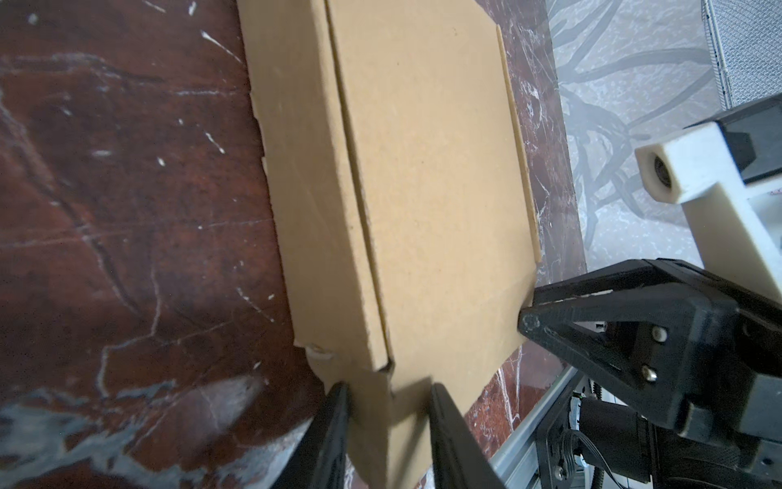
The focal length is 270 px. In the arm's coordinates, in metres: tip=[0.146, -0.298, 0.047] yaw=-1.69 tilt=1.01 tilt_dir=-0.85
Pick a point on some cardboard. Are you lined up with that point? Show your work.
Cardboard: pixel (422, 169)
Where the gripper would land if lowered vertically: (389, 398)
Gap right in the picture ≈ 0.007 m
Gap up in the picture ≈ 0.078 m
Picture right, in the arm's axes = (cos(yaw), sin(yaw)) = (cos(-1.69), sin(-1.69)) = (-0.119, -0.993)
Picture up, in the arm's axes = (-sin(yaw), cos(yaw)) = (0.993, -0.119)
Move = gap right * picture right + gap up * picture up = 0.007 * (-0.119, -0.993) + 0.078 * (0.993, -0.119) = (0.077, -0.016) m
Target = tip + move = (0.146, -0.298) + (0.077, -0.016) = (0.223, -0.314) m
Length of the move = sqrt(0.077^2 + (-0.016)^2) = 0.079 m
Lined up (within 0.02 m)? 0.079 >= 0.02, so no
